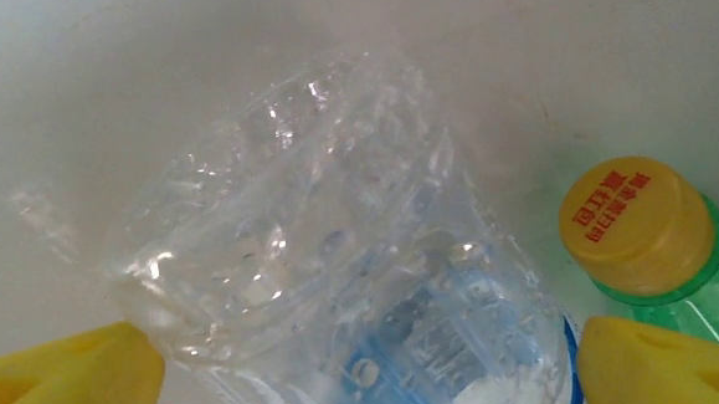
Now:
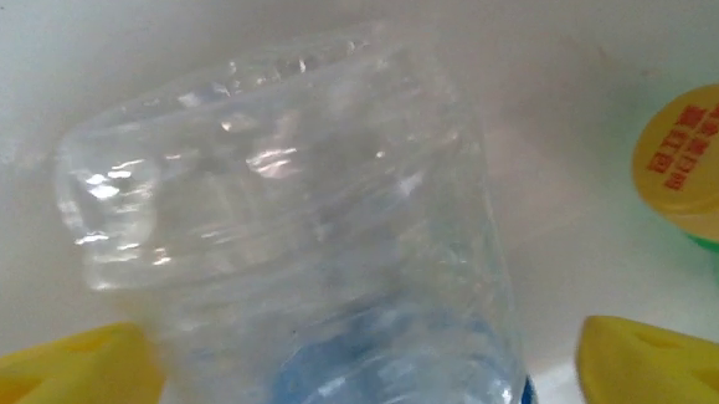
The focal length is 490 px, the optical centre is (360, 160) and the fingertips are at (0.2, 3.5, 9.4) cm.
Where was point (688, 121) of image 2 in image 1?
[611, 184]
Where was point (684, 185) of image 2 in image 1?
[602, 239]
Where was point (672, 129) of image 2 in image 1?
[597, 189]
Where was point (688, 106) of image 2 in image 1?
[612, 171]
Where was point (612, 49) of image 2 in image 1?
[554, 110]
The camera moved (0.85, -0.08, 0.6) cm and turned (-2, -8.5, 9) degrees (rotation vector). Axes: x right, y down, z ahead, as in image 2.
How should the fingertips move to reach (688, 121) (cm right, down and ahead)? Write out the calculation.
Match in image 1: (611, 184)
Lens distortion: small
With the camera's turn undone = (611, 184) rotated by (2, 8.5, -9) degrees = (710, 119)
Parallax in x = 710 - 688 = 22 px
Pixels from centre = 710 - 360 = 350 px
Depth = (focal length × move right - pixels from centre × move ahead) / parallax = (490 × 0.85 - 350 × 0.6) / 22 = (416.5 - 210) / 22 = 206.5 / 22 = 9.4 cm
Right of the camera = (x - centre x) × depth / focal length = (688 - 360) × 9.4 / 490 = 6.3 cm
Down from the camera = (y - centre y) × depth / focal length = (121 - 160) × 9.4 / 490 = -0.7 cm
Offset = (right, down, depth) - fingertips = (6.3, -0.7, 9.4) - (0.2, 3.5, 9.4) = (6.1, -4.2, 0.0) cm
If I closed now, would that point be between the fingertips? no
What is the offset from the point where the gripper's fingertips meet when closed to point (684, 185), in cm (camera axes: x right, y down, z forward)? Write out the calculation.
Match in image 1: (602, 239)
Lens distortion: small
With the camera's turn undone = (602, 239) rotated by (2, 8.5, -9) degrees = (708, 180)
Parallax in x = 708 - 684 = 24 px
Pixels from centre = 708 - 360 = 348 px
Depth = (focal length × move right - pixels from centre × move ahead) / parallax = (490 × 0.85 - 348 × 0.6) / 24 = (416.5 - 208.8) / 24 = 207.7 / 24 = 8.7 cm
Right of the camera = (x - centre x) × depth / focal length = (684 - 360) × 8.7 / 490 = 5.8 cm
Down from the camera = (y - centre y) × depth / focal length = (185 - 160) × 8.7 / 490 = 0.4 cm
Offset = (right, down, depth) - fingertips = (5.8, 0.4, 8.7) - (0.2, 3.5, 9.4) = (5.6, -3.1, -0.7) cm
If I closed now, would that point be between the fingertips? no
